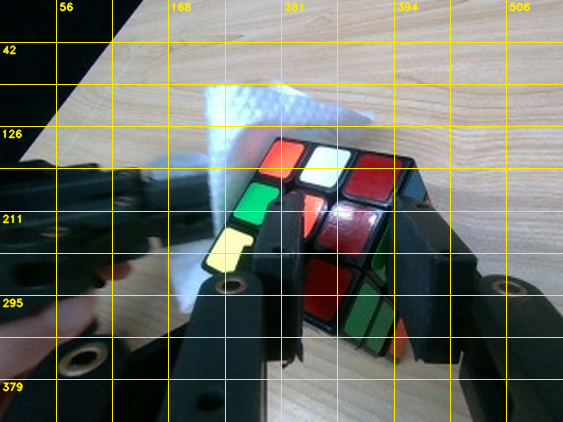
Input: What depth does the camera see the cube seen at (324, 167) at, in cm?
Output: about 10.5 cm
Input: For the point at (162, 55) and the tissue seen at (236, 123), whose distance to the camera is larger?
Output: the point at (162, 55)
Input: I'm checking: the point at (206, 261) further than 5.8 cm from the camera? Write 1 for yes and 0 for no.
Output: 1
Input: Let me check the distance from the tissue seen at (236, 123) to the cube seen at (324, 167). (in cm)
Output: about 3.5 cm
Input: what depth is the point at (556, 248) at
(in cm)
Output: about 12.8 cm
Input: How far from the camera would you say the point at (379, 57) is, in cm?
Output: about 22.3 cm
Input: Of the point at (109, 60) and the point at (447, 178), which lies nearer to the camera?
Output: the point at (447, 178)
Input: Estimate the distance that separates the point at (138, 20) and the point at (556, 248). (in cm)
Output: about 49.5 cm
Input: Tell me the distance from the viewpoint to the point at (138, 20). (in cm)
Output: about 46.7 cm
